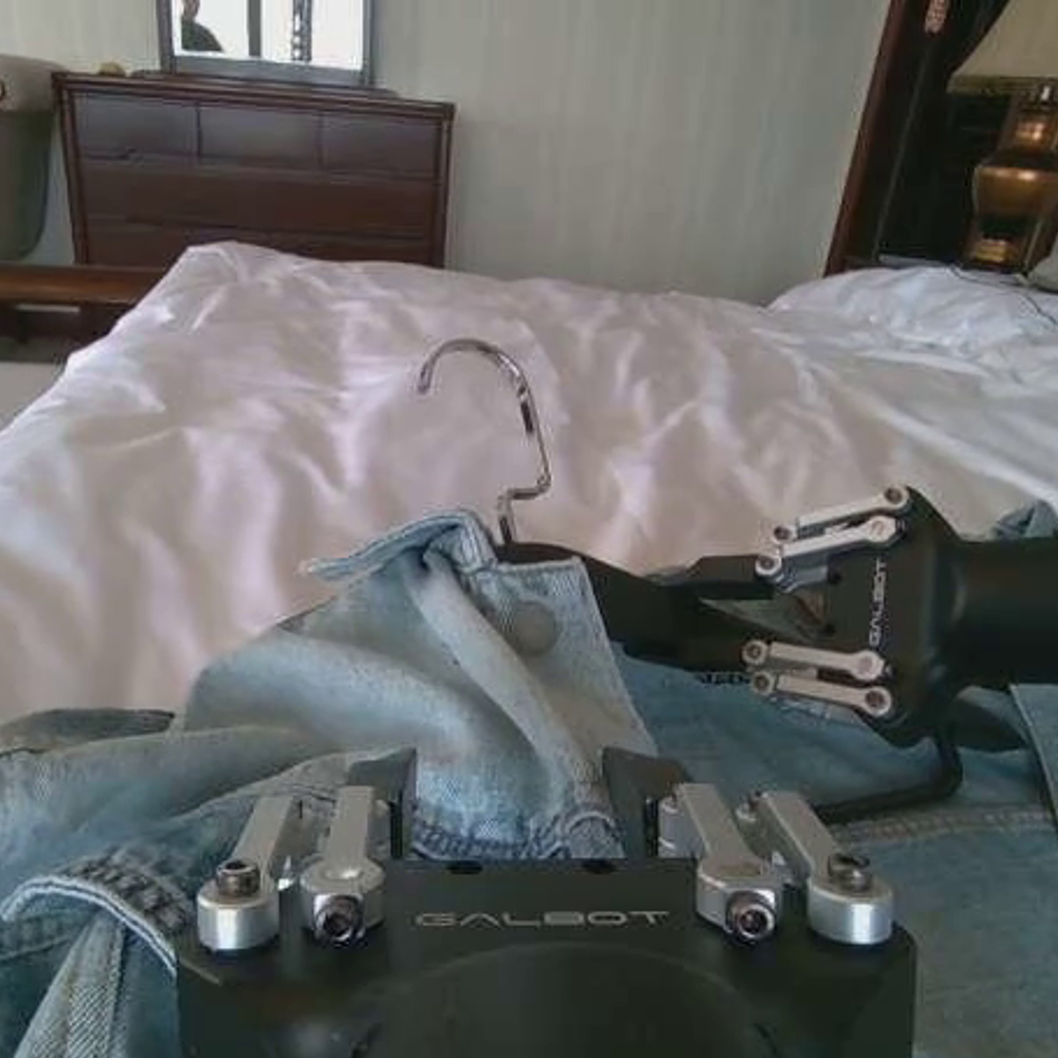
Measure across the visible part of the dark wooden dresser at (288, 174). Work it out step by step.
Physical span ~ 112.9 cm
Edge pixels: (68, 169), (447, 178)
Apparent span = sqrt((447 - 68)**2 + (178 - 169)**2) = 379 px
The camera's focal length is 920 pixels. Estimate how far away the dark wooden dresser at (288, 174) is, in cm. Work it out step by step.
Distance from the camera = focal length * physical span / apparent span = 920 * 112.9 / 379 = 274.1 cm
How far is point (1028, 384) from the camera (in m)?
1.136
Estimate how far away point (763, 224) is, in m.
3.491
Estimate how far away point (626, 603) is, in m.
0.381
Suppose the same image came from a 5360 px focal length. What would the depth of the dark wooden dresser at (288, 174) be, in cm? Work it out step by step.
Distance from the camera = focal length * physical span / apparent span = 5360 * 112.9 / 379 = 1596.7 cm
